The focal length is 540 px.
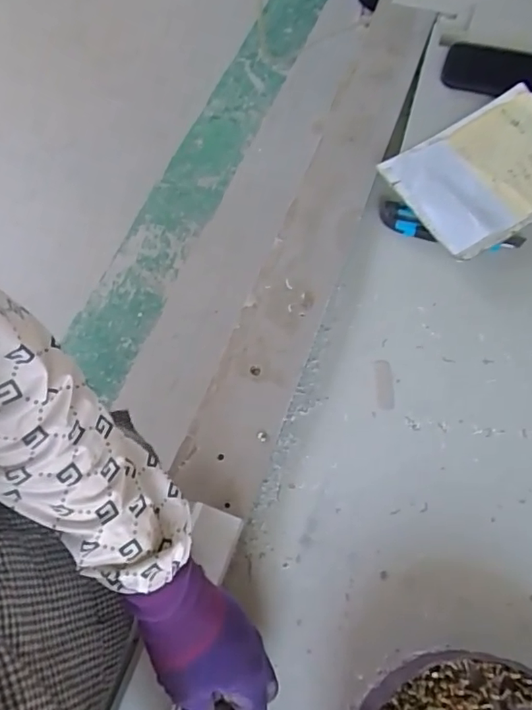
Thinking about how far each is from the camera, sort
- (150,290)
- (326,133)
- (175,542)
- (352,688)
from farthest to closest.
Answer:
(150,290)
(326,133)
(352,688)
(175,542)

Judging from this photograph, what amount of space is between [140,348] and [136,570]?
3.660 feet

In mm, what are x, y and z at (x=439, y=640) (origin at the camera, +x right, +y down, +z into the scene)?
(150, 246, 478)

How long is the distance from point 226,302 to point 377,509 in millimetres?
1007

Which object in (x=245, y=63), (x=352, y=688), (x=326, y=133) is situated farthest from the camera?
(x=245, y=63)

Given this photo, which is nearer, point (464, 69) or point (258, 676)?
point (258, 676)

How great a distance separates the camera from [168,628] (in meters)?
0.37

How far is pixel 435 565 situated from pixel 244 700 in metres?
0.20

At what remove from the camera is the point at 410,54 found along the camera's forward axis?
68.6cm

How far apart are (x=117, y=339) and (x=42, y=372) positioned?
1194 millimetres

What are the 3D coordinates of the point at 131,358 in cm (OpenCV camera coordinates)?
(-35.6, 0.6, 142.0)

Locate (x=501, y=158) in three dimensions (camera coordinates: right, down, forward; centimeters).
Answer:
(27.7, -23.1, 61.9)

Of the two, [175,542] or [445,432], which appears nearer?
[175,542]

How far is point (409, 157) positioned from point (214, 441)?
39.7 centimetres

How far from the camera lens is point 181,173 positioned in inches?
64.89

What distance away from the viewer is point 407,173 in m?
0.62

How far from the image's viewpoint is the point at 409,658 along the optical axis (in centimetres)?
47.4

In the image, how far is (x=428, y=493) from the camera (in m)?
0.52

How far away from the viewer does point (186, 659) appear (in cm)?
37.6

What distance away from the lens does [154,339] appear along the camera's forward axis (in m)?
1.43

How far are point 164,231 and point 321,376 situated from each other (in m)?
1.10

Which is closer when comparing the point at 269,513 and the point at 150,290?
the point at 269,513

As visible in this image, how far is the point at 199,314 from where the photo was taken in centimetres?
145.7
